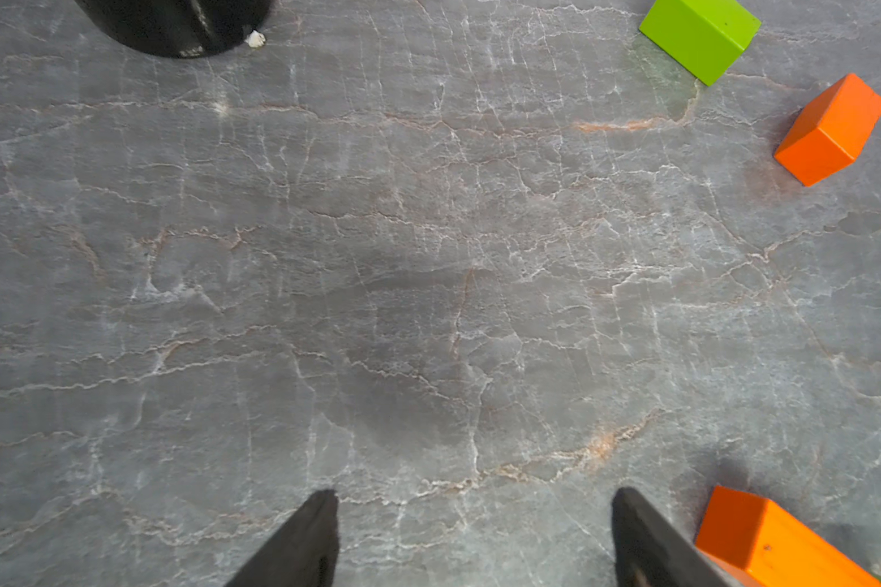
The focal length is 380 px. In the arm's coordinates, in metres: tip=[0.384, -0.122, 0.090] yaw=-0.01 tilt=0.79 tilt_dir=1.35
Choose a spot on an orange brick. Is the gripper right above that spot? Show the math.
Orange brick: at (822, 145)
Going straight down, the gripper lands at: (431, 473)
Offset right in the image ≈ 0.226 m
Offset up in the image ≈ 0.165 m
Image right, in the arm's axes = (cos(yaw), sin(yaw)) = (cos(-0.01), sin(-0.01)) = (1.000, -0.010)
Image up, in the arm's axes = (-sin(yaw), cos(yaw)) = (0.010, 1.000)
Move = offset right · image right + offset up · image up = 0.226 · (1.000, -0.010) + 0.165 · (0.010, 1.000) = (0.228, 0.163) m
New position = tip + move = (0.384, -0.122) + (0.228, 0.163) = (0.612, 0.041) m
Distance to move = √(0.228² + 0.163²) = 0.280 m
Lined up (within 0.02 m)? 0.280 ≥ 0.02, so no
